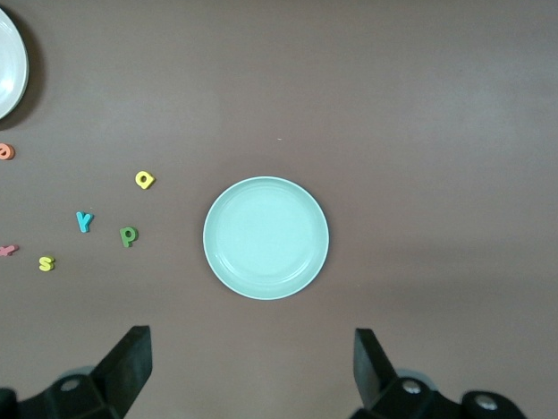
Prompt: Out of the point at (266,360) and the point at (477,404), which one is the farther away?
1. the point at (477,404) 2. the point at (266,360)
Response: 2. the point at (266,360)

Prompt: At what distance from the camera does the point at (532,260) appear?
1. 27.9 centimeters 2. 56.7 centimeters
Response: 2. 56.7 centimeters

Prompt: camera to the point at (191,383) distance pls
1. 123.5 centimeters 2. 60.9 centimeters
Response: 2. 60.9 centimeters

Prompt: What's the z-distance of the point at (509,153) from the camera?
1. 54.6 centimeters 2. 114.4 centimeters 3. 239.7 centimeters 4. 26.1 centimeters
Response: 1. 54.6 centimeters

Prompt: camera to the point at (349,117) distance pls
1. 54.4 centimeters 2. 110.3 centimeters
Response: 1. 54.4 centimeters

